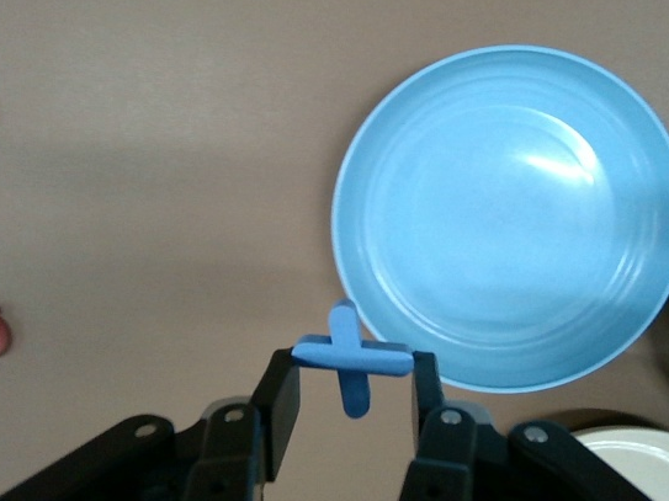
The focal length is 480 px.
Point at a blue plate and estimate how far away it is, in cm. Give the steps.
Location: (510, 217)
Opposite edges: (366, 122), (657, 311)
Apparent span = sqrt((657 - 366)**2 + (311 - 122)**2) = 347 px
True span ~ 19.5 cm
Depth = focal length * true span / apparent span = 480 * 19.5 / 347 = 27.0 cm
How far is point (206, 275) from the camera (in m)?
0.306
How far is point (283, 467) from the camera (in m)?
0.321
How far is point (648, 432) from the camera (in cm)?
28.3
